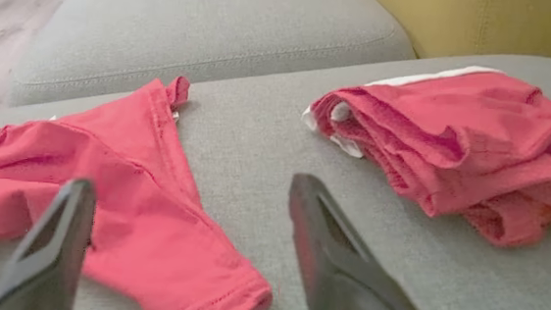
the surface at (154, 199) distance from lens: 25.4 cm
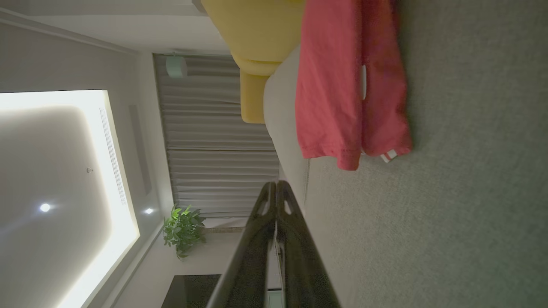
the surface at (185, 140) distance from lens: 375.9 cm
